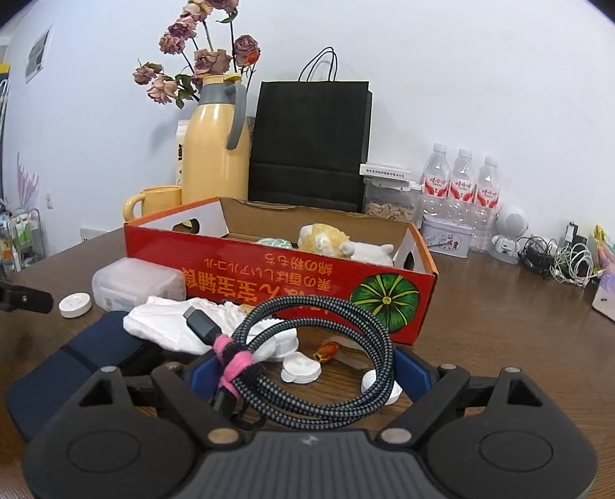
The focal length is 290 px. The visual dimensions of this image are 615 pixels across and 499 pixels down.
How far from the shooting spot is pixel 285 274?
25.5cm

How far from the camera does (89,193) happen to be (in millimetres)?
1008

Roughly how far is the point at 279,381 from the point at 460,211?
1.870 feet

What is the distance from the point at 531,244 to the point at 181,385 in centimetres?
74.4

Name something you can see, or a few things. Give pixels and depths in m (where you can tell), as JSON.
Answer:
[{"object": "coiled braided cable", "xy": [319, 359]}, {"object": "red carton", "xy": [295, 272], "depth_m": 0.252}]

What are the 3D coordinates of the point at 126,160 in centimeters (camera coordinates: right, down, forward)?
(-65.8, -34.2, 89.8)

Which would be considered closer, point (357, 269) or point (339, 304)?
point (339, 304)

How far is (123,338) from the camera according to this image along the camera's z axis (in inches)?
6.91

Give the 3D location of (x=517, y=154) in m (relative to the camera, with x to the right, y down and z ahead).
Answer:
(0.508, -0.249, 0.557)

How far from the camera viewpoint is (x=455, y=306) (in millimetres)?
333

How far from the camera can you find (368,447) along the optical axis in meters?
0.05

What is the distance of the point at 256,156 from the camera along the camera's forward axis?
2.119ft

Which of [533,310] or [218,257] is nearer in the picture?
[218,257]

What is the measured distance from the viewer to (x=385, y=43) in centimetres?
57.9

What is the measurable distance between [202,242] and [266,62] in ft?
2.13

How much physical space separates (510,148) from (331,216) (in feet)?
1.65

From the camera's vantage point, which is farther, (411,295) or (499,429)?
(411,295)

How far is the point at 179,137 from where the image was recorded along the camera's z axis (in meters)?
0.61
